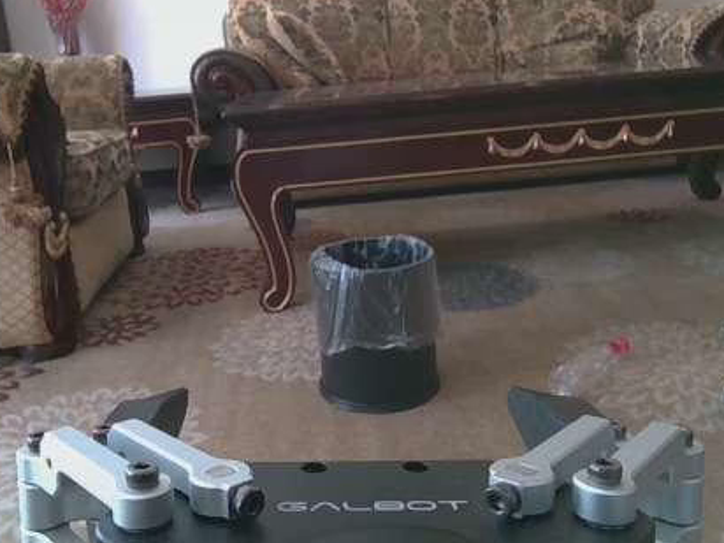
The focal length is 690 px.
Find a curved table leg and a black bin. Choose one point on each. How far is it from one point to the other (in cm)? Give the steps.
Curved table leg: at (707, 173), depth ≈ 242.0 cm
Black bin: at (375, 285), depth ≈ 113.9 cm
Offset across the image ≈ 132.0 cm
Depth offset = 242.0 - 113.9 = 128.1 cm
Straight-line distance = √(offset across the image² + depth offset²) = √(132.0² + 128.1²) = 183.9 cm
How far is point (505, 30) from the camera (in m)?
3.269
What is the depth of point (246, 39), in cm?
286.6
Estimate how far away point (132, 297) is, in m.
1.941
